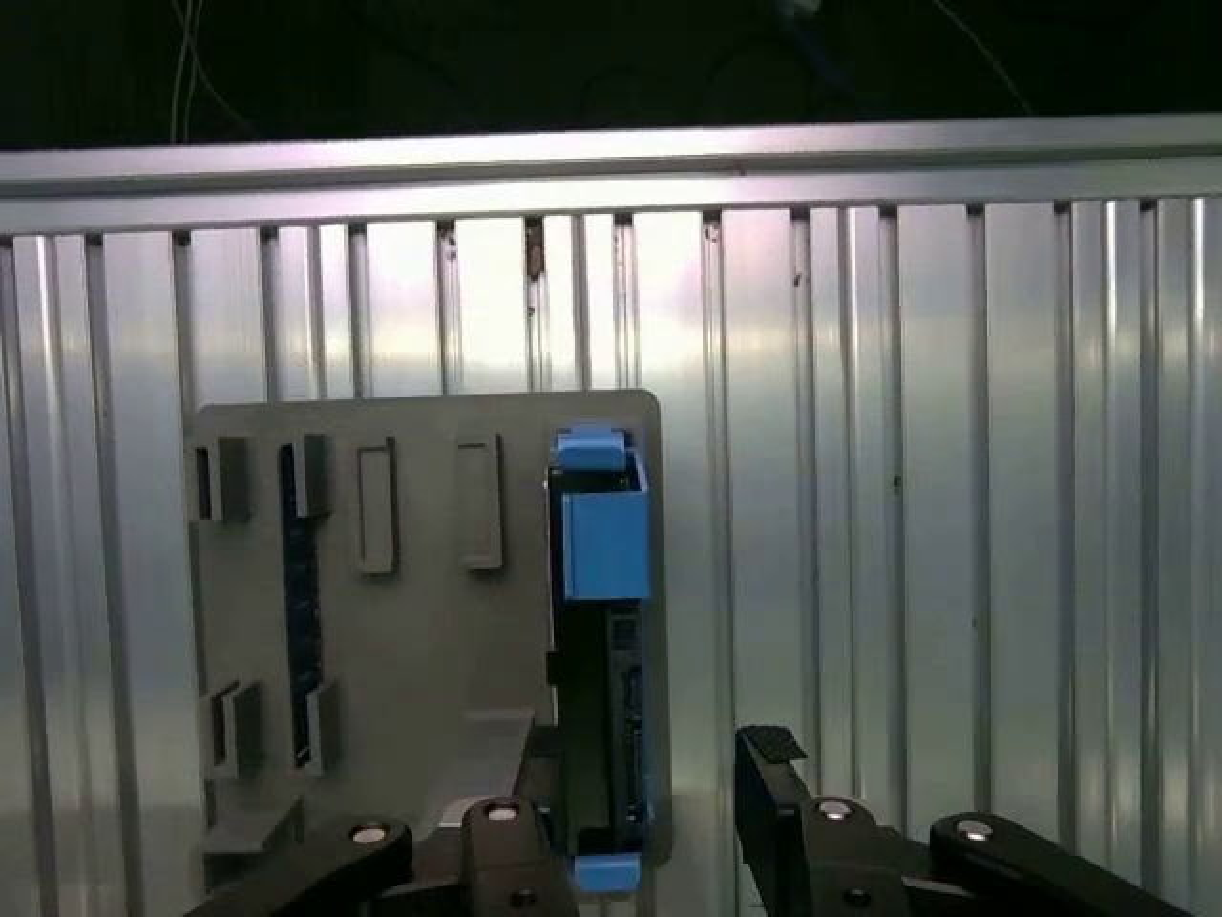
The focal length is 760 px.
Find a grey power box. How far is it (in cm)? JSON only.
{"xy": [375, 600], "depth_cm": 33.7}
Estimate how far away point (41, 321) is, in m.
0.341
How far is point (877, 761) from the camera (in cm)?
35.1
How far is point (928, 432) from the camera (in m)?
0.346
